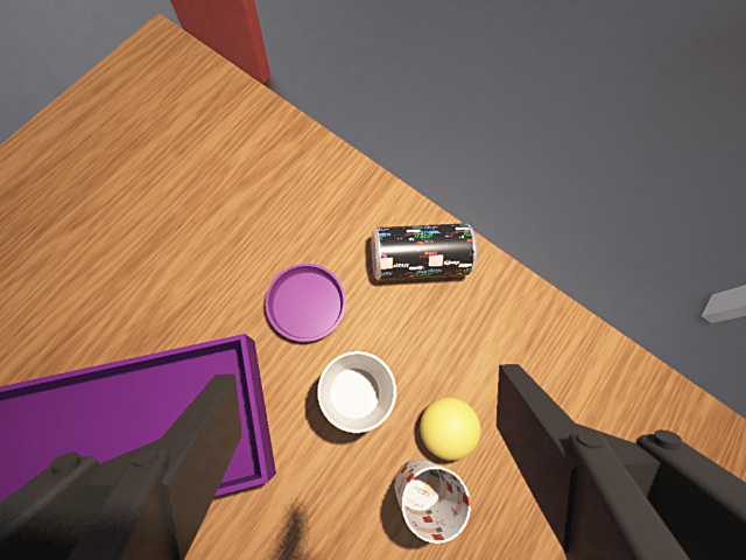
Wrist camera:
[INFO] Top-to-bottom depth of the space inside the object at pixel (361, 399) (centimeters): 9 centimetres
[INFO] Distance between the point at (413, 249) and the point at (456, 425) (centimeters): 20 centimetres
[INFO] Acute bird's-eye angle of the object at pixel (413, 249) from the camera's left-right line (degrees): 4 degrees
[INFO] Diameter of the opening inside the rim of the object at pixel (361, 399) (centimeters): 7 centimetres
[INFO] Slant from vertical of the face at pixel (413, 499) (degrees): 89 degrees
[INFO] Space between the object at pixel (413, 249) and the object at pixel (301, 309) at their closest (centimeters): 4 centimetres
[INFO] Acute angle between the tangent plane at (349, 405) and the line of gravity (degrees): 90 degrees
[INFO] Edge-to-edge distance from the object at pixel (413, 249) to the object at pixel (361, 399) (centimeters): 10 centimetres
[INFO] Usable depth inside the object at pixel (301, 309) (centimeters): 2 centimetres
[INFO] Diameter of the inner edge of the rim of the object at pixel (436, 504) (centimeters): 6 centimetres
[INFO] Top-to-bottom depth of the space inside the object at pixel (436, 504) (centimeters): 10 centimetres
